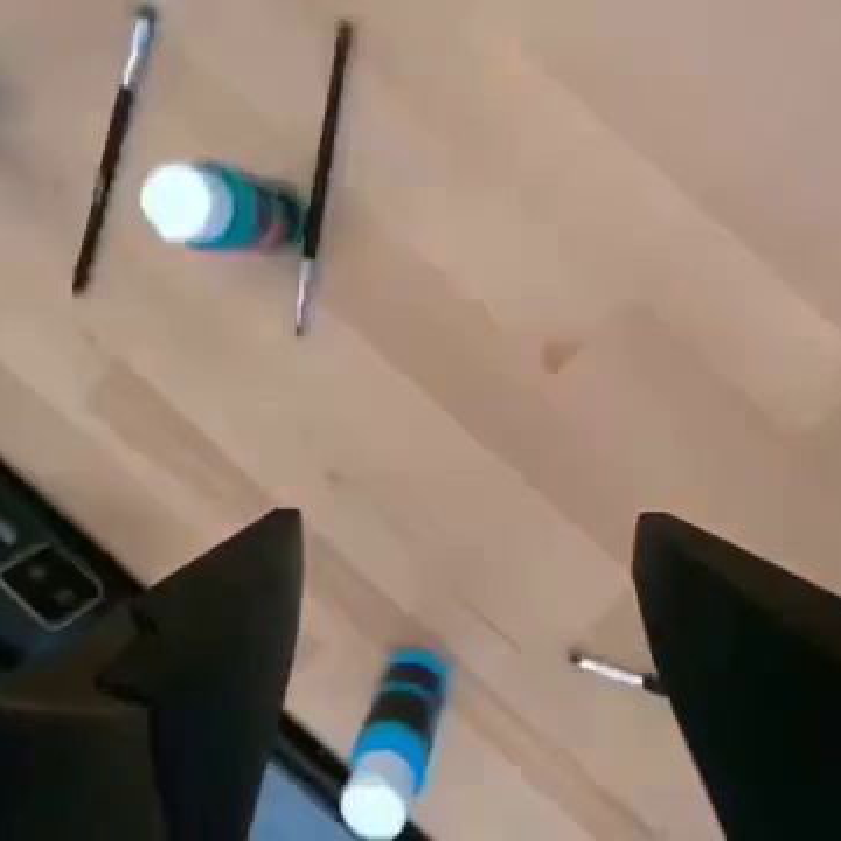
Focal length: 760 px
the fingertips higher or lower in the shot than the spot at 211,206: lower
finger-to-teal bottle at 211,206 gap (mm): 196
